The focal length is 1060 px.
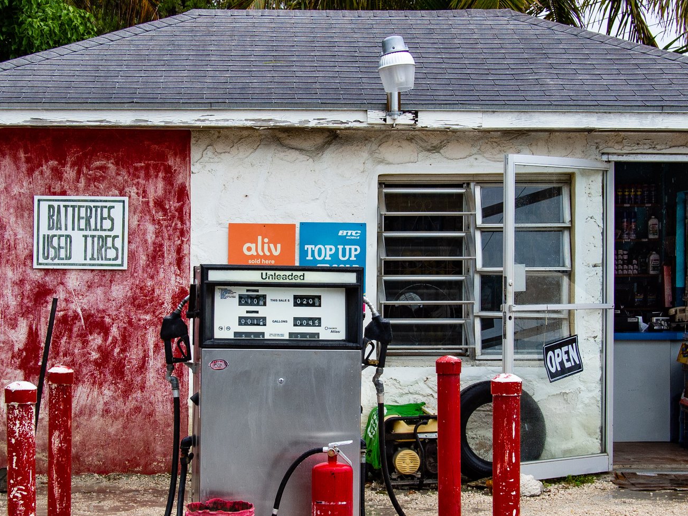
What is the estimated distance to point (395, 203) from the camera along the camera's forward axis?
8689 mm

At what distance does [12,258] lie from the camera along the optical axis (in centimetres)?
843

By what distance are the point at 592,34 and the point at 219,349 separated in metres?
6.33

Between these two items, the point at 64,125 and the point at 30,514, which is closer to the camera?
the point at 30,514

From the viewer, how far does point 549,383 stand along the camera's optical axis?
8.27m

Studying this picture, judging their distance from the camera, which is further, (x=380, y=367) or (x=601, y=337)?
(x=601, y=337)

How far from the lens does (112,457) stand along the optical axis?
27.7 ft

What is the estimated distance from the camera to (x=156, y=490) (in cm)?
800

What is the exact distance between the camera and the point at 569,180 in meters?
8.56

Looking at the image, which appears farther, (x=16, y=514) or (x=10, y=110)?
(x=10, y=110)

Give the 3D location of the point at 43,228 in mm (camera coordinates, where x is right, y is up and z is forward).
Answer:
(-2387, 233, 8439)

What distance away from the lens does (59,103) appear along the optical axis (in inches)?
319

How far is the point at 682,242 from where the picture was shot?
10409mm

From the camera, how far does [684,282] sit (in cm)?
1036

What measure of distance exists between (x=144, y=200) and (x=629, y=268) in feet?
15.7

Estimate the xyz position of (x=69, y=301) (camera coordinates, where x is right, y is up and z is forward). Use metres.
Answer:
(-2.19, -0.35, 8.45)

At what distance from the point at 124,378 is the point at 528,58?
4.47 meters

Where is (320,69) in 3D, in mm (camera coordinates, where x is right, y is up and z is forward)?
(-202, 1614, 9183)

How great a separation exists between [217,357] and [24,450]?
1.04 m

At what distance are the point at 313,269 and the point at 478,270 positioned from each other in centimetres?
333

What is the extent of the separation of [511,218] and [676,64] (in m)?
2.55
